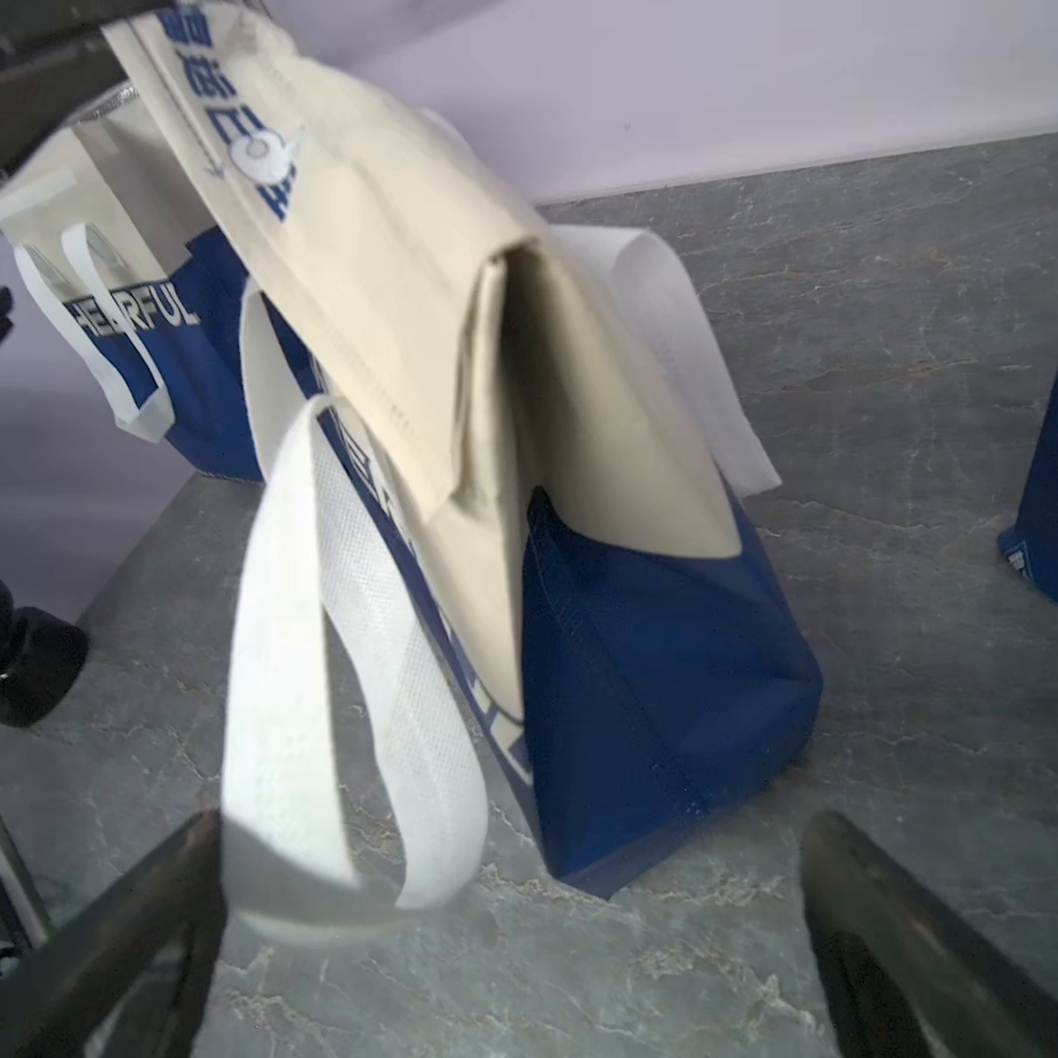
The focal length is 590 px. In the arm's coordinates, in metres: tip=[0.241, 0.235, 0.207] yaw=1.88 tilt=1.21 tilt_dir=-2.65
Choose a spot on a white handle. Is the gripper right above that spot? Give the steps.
White handle: pixel (263, 791)
Where the gripper would land: (732, 972)
Offset right in the image: about -0.029 m
Offset up in the image: about 0.004 m
Image right, in the arm's axes = (cos(yaw), sin(yaw)) = (cos(1.88), sin(1.88)) = (-0.304, 0.953)
Image up, in the arm's axes = (-sin(yaw), cos(yaw)) = (-0.953, -0.304)
Move = offset right * image right + offset up * image up = -0.029 * (-0.304, 0.953) + 0.004 * (-0.953, -0.304) = (0.005, -0.029) m
New position = tip + move = (0.241, 0.235) + (0.005, -0.029) = (0.246, 0.206) m
Length of the move = sqrt(0.005^2 + (-0.029)^2) = 0.029 m
Lined up (within 0.02 m)? 0.029 >= 0.02, so no
